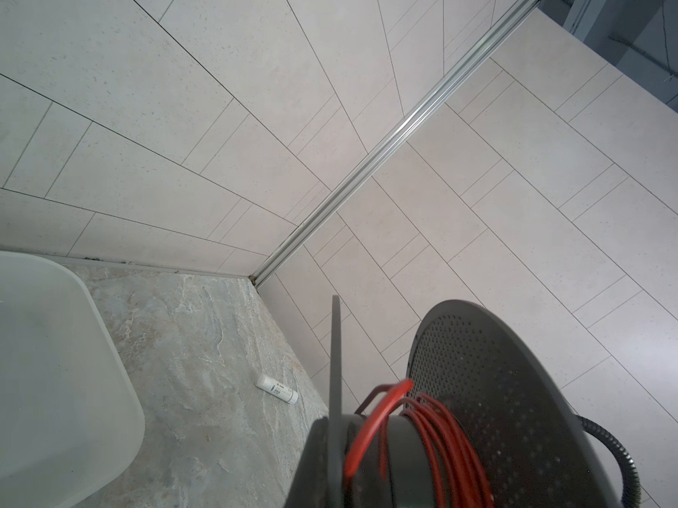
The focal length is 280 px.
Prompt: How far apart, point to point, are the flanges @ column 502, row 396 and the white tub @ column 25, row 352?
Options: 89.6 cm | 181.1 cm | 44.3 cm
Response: 44.3 cm

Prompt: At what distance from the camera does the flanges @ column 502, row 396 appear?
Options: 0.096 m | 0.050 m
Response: 0.096 m

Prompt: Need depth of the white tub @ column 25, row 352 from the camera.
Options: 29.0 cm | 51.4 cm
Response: 29.0 cm

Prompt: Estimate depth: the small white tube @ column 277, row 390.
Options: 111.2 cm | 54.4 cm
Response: 54.4 cm

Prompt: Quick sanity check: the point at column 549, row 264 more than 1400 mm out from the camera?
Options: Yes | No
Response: No

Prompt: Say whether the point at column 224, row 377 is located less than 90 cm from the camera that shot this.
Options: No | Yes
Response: Yes

